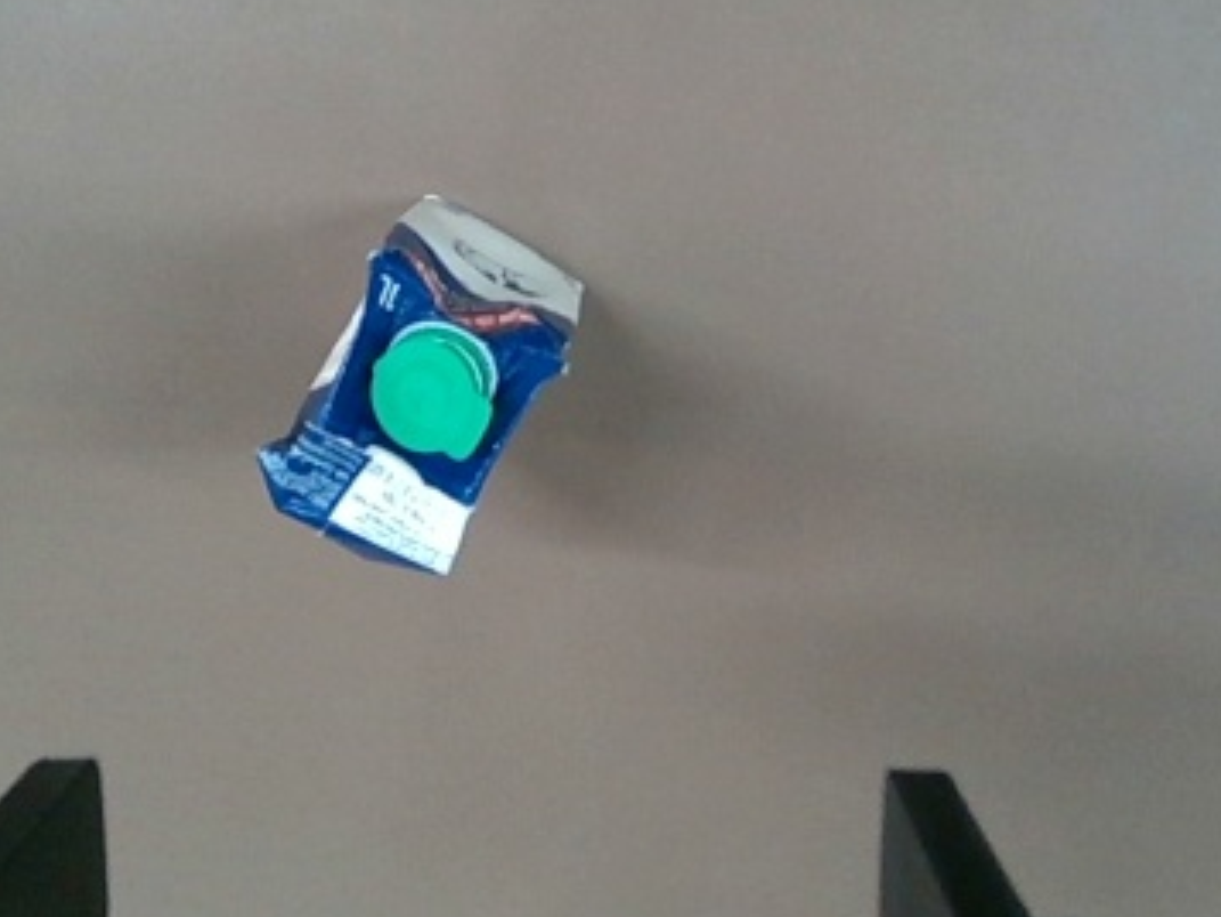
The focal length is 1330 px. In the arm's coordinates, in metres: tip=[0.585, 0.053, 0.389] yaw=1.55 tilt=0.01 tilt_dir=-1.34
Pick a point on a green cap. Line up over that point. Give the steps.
Green cap: at (436, 374)
Going straight down, the gripper lands at: (570, 353)
Error right in the picture ~ -0.030 m
Error up in the picture ~ 0.023 m
Picture right, in the arm's axes = (cos(yaw), sin(yaw)) = (cos(1.55), sin(1.55)) = (0.021, 1.000)
Picture up, in the arm's axes = (-sin(yaw), cos(yaw)) = (-1.000, 0.021)
Move = error right * picture right + error up * picture up = -0.030 * (0.021, 1.000) + 0.023 * (-1.000, 0.021) = (-0.024, -0.030) m
Target = tip + move = (0.585, 0.053) + (-0.024, -0.030) = (0.561, 0.023) m
Distance to move = sqrt((-0.024)**2 + (-0.030)**2) = 0.038 m
Lined up already (within 0.02 m)? 0.038 >= 0.02, so no
